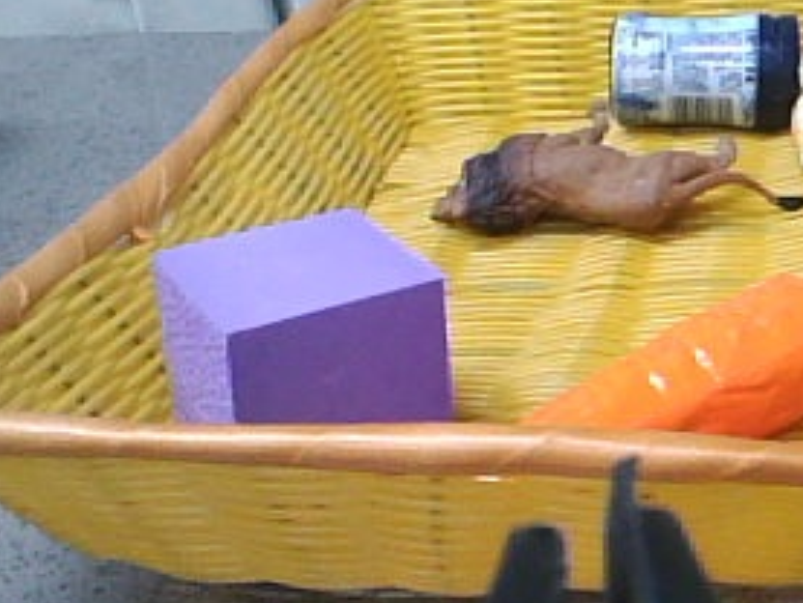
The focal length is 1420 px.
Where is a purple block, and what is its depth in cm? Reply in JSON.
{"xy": [302, 317], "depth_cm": 33.6}
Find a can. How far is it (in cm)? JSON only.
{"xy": [705, 71], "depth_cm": 60.1}
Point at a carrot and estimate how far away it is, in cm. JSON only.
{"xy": [711, 366], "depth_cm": 36.4}
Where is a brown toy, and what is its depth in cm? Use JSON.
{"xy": [581, 186], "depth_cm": 52.9}
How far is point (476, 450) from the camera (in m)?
0.29
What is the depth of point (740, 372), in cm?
36.5
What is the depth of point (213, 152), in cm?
49.8
